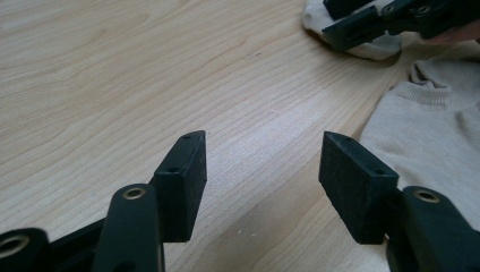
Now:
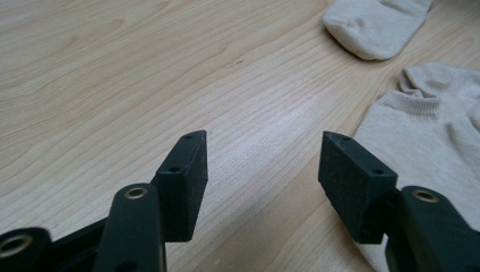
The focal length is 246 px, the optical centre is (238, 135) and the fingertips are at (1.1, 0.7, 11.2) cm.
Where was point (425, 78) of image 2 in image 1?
[436, 70]
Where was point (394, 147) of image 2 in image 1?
[406, 133]
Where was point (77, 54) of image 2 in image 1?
[107, 45]
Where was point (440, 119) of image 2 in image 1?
[451, 108]
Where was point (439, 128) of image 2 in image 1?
[449, 116]
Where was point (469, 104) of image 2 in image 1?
[478, 95]
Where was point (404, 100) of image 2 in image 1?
[416, 90]
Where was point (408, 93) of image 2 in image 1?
[419, 84]
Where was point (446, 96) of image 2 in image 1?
[456, 87]
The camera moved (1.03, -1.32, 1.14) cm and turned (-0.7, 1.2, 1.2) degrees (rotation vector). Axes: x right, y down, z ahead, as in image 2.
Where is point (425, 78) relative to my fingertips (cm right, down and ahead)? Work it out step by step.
Match in image 1: (436, 70)
Lens distortion: small
With the camera's turn undone = (436, 70) rotated by (0.7, -1.2, -1.2) degrees = (427, 64)
Disparity in y = 64 - 78 = -14 px
Pixels from centre = 64 - 135 = -71 px
Depth = (focal length * move down - pixels from centre * move ahead) / disparity = (246 * (-1.32) - (-71) * 1.14) / (-14) = (-324.72 - (-80.94)) / (-14) = -243.78 / (-14) = 17.4 cm
Right of the camera = (x - centre x) * depth / focal length = (425 - 238) * 17.4 / 246 = 13.2 cm
Down from the camera = (y - centre y) * depth / focal length = (78 - 135) * 17.4 / 246 = -4.0 cm
Offset = (right, down, depth) - fingertips = (13.2, -4.0, 17.4) - (1.1, 0.7, 11.2) = (12.1, -4.7, 6.2) cm
Is that point where the fingertips would close? no
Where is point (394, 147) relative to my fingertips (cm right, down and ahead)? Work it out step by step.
Match in image 1: (406, 133)
Lens distortion: small
With the camera's turn undone = (406, 133) rotated by (0.7, -1.2, -1.2) degrees = (398, 127)
Disparity in y = 127 - 147 = -20 px
Pixels from centre = 127 - 135 = -8 px
Depth = (focal length * move down - pixels from centre * move ahead) / disparity = (246 * (-1.32) - (-8) * 1.14) / (-20) = (-324.72 - (-9.12)) / (-20) = -315.6 / (-20) = 15.8 cm
Right of the camera = (x - centre x) * depth / focal length = (394 - 238) * 15.8 / 246 = 10.0 cm
Down from the camera = (y - centre y) * depth / focal length = (147 - 135) * 15.8 / 246 = 0.8 cm
Offset = (right, down, depth) - fingertips = (10.0, 0.8, 15.8) - (1.1, 0.7, 11.2) = (8.9, 0.1, 4.6) cm
Is that point where the fingertips would close? no
